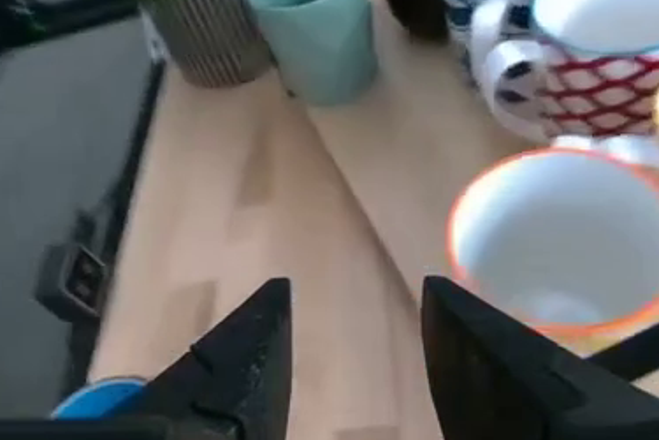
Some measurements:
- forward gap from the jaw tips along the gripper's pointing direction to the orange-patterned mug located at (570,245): 10.1 centimeters.
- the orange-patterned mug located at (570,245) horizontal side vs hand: Right.
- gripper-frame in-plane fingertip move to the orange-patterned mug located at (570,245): 8.9 centimeters to the right; 3.4 centimeters down.
